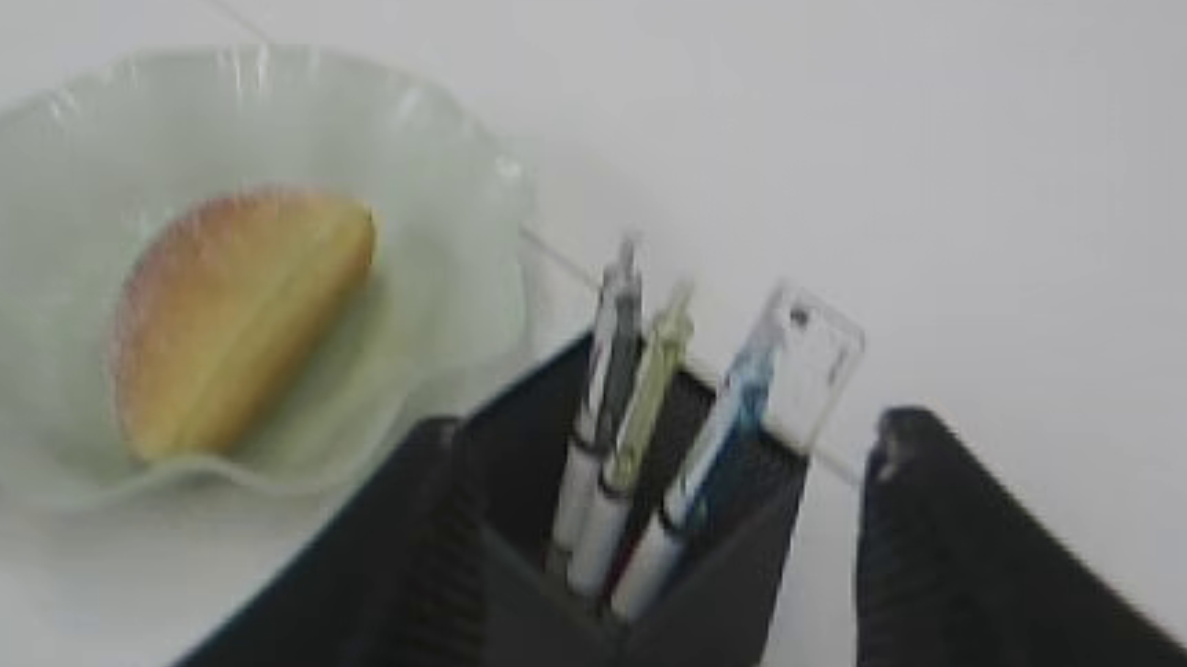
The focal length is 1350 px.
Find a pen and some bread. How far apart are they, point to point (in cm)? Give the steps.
Pen: at (621, 290), depth ≈ 36.2 cm
Bread: at (246, 276), depth ≈ 44.3 cm
Gap in the image plane ≈ 12.6 cm
Depth gap = 44.3 − 36.2 = 8.1 cm
Straight-line distance = √(gap in the image plane² + depth gap²) = √(12.6² + 8.1²) = 15.0 cm
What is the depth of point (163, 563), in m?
0.427
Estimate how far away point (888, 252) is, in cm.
55.4
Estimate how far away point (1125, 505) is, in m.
0.466
